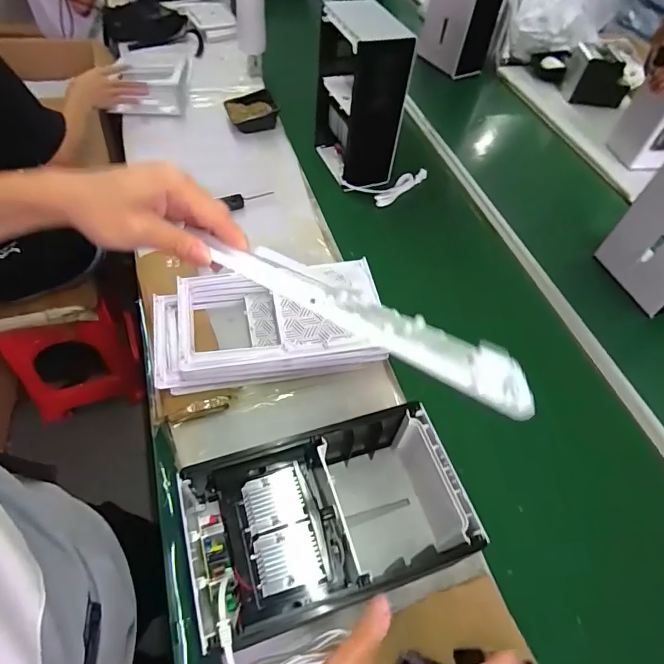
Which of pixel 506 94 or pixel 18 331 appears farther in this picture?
pixel 506 94

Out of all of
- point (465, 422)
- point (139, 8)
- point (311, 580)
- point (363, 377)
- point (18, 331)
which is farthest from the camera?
point (139, 8)

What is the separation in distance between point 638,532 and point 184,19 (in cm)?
204.0

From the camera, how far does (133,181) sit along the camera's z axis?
0.34 m

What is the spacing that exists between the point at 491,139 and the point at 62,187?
1.97 m

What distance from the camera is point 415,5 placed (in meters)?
2.07

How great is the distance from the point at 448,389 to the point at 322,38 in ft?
2.88

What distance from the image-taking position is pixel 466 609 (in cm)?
59.8

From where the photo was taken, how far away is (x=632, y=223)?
39.26 inches

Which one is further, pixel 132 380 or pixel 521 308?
pixel 132 380

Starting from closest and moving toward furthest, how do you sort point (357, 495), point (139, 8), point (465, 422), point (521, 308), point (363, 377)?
point (357, 495) < point (363, 377) < point (465, 422) < point (521, 308) < point (139, 8)

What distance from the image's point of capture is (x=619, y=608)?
777 millimetres

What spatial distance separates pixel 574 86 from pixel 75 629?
1952 millimetres

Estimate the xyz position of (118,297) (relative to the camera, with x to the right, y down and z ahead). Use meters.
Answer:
(-0.741, -0.117, 1.558)

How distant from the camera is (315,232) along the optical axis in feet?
3.43

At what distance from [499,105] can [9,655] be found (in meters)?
2.05

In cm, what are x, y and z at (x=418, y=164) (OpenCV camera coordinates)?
(23.6, -45.0, 121.8)

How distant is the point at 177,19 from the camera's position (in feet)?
5.35

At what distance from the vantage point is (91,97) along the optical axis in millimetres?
1201

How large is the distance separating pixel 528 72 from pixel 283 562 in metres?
1.89

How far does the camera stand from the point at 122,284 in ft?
5.05

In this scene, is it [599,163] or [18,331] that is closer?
[18,331]

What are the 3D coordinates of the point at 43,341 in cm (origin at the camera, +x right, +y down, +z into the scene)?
(-85.2, 3.1, 131.9)
